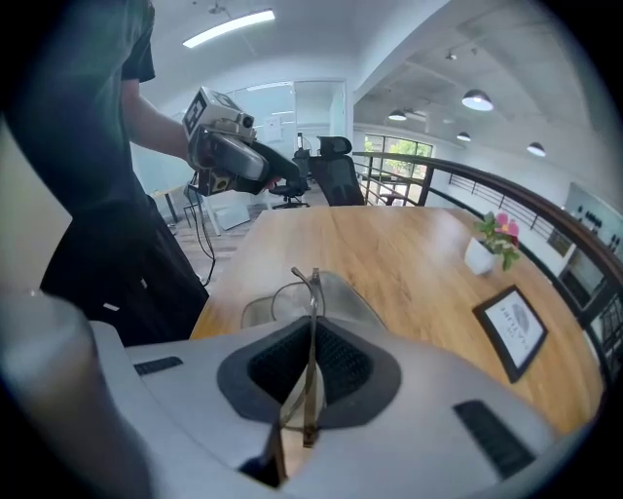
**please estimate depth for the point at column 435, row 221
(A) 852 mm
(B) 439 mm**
(B) 439 mm

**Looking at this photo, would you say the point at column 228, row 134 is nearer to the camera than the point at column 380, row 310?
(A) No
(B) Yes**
(B) Yes

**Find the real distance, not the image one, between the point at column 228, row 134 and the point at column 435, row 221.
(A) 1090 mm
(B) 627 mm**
(B) 627 mm

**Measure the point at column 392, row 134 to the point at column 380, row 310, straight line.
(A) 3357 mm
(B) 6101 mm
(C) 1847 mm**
(B) 6101 mm

